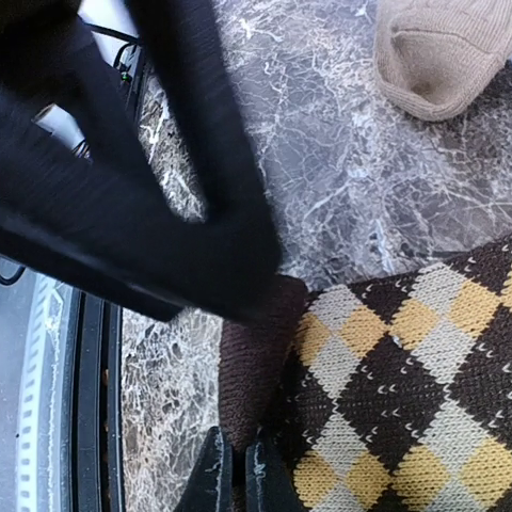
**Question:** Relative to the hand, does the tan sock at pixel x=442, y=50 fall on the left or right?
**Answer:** right

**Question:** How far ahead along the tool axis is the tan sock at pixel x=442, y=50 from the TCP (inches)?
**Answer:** roughly 1.4 inches

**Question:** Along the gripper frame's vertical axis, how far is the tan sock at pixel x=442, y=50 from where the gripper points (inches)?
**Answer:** up 4.1 inches

